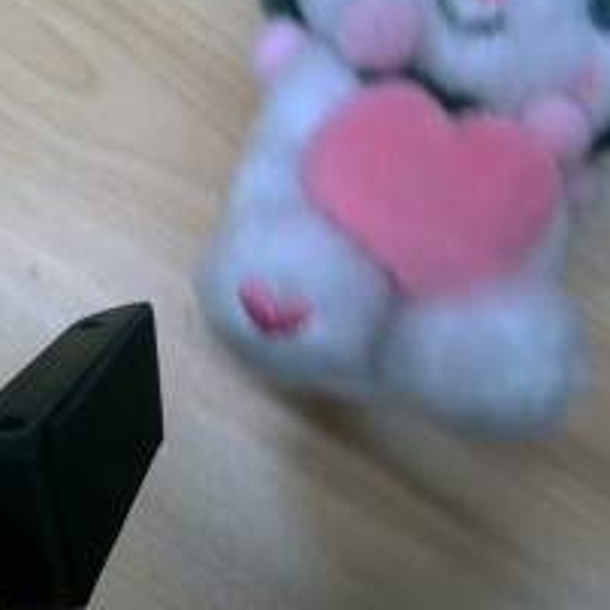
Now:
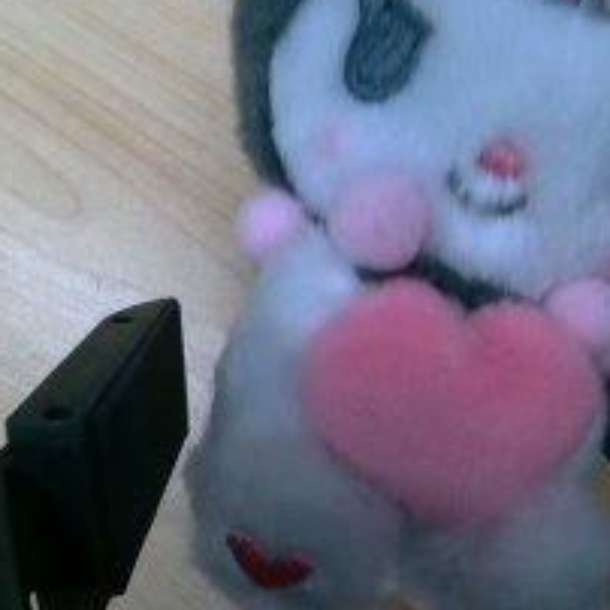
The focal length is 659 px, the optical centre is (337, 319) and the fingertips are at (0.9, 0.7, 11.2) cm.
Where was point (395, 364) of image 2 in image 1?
[388, 141]
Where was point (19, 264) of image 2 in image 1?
[32, 133]
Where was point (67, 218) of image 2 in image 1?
[80, 91]
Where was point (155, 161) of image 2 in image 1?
[165, 38]
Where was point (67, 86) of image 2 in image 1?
out of view
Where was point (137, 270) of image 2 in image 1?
[145, 139]
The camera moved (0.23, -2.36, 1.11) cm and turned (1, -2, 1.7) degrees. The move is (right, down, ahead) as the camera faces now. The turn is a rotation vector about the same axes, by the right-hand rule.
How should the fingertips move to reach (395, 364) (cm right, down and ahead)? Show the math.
Match in image 1: (388, 141)
Lens distortion: small
Corrected for the turn = (388, 141) rotated by (-1, 2, -1.7) degrees = (406, 151)
Parallax in y = 151 - 364 = -213 px
Pixels from centre = 151 - 319 = -168 px
Depth = (focal length * move down - pixels from centre * move ahead) / parallax = (659 * (-2.36) - (-168) * 1.11) / (-213) = (-1555.24 - (-186.48)) / (-213) = -1368.76 / (-213) = 6.4 cm
Right of the camera = (x - centre x) * depth / focal length = (395 - 337) * 6.4 / 659 = 0.6 cm
Down from the camera = (y - centre y) * depth / focal length = (364 - 319) * 6.4 / 659 = 0.4 cm
From the fingertips = (right, down, depth) - fingertips = (0.6, 0.4, 6.4) - (0.9, 0.7, 11.2) = (-0.3, -0.3, -4.8) cm
Would the fingertips close on that exact spot? maybe
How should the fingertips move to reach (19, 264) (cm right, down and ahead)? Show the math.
Match in image 1: (32, 133)
Lens distortion: small
Corrected for the turn = (32, 133) rotated by (-1, 2, -1.7) degrees = (56, 157)
Parallax in y = 157 - 264 = -107 px
Pixels from centre = 157 - 319 = -162 px
Depth = (focal length * move down - pixels from centre * move ahead) / parallax = (659 * (-2.36) - (-162) * 1.11) / (-107) = (-1555.24 - (-179.82)) / (-107) = -1375.42 / (-107) = 12.9 cm
Right of the camera = (x - centre x) * depth / focal length = (19 - 337) * 12.9 / 659 = -6.2 cm
Down from the camera = (y - centre y) * depth / focal length = (264 - 319) * 12.9 / 659 = -1.1 cm
From the fingertips = (right, down, depth) - fingertips = (-6.2, -1.1, 12.9) - (0.9, 0.7, 11.2) = (-7.1, -1.8, 1.7) cm
Would the fingertips close on that exact spot? no
